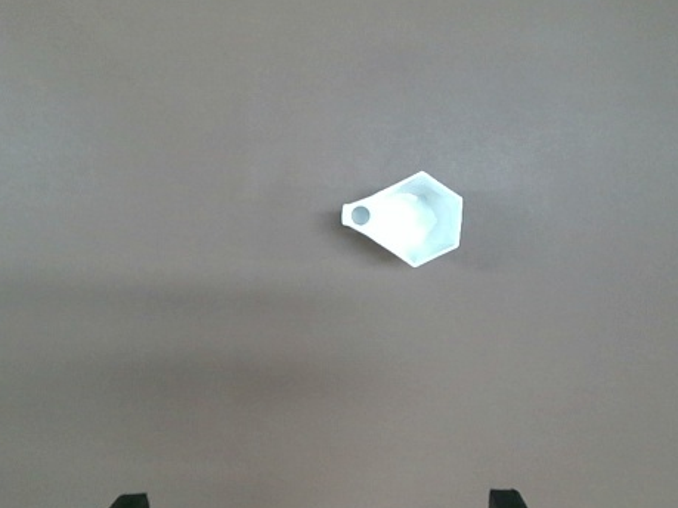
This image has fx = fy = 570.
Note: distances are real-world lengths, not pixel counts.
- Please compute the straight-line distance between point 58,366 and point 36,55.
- Roughly 0.343 meters.
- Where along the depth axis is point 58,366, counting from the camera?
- Estimated at 0.658 meters.
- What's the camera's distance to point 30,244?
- Maybe 0.650 meters.
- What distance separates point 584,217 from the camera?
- Estimated at 0.617 meters.
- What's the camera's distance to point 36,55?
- About 0.634 meters.
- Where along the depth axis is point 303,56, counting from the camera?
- The depth is 0.620 meters.
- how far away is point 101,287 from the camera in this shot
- It's roughly 0.649 meters from the lens.
